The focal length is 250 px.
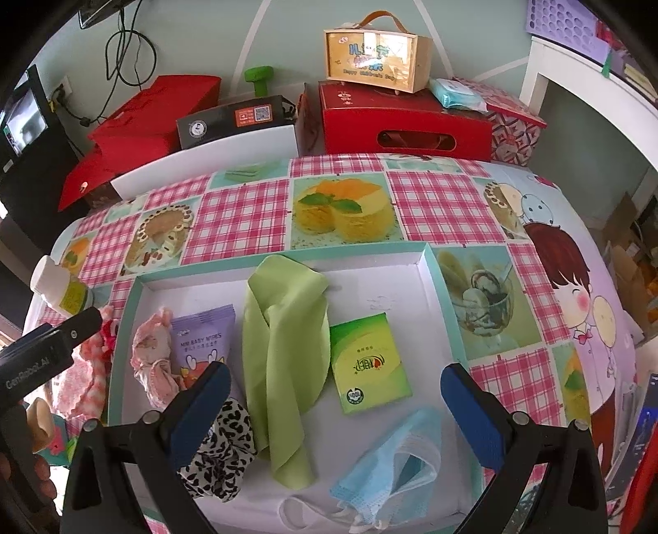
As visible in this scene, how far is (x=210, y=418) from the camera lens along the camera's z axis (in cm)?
8.0

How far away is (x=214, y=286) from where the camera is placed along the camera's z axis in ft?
0.74

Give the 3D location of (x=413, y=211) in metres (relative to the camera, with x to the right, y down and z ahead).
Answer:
(0.089, -0.087, 0.263)

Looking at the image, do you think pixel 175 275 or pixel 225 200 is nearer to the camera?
pixel 175 275

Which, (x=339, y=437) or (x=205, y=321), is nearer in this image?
(x=339, y=437)

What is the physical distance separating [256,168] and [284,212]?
11.2cm

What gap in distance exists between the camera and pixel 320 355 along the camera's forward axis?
0.17m

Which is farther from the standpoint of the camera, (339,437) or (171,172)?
(171,172)

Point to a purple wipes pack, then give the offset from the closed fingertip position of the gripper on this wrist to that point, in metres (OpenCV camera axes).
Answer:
[203, 340], offset (-0.102, 0.004, 0.047)

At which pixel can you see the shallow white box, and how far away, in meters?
[411, 262], 0.223 meters

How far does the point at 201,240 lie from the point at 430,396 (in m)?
0.28

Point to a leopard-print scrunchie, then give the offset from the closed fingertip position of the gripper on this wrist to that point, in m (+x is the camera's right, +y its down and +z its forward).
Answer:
[222,447], offset (-0.065, 0.055, -0.014)

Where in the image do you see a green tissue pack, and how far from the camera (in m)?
(368, 365), 0.160 m

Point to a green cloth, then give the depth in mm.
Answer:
[283, 361], 163 mm

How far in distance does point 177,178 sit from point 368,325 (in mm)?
427

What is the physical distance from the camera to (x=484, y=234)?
0.802 ft

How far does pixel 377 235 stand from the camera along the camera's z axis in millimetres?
248

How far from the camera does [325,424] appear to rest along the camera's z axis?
163 mm

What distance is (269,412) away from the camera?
0.495 feet

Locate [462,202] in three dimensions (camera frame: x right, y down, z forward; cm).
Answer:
(15.8, -10.7, 27.0)

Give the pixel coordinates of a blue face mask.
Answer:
[390, 464]

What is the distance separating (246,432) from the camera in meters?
0.14

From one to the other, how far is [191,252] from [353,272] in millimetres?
183
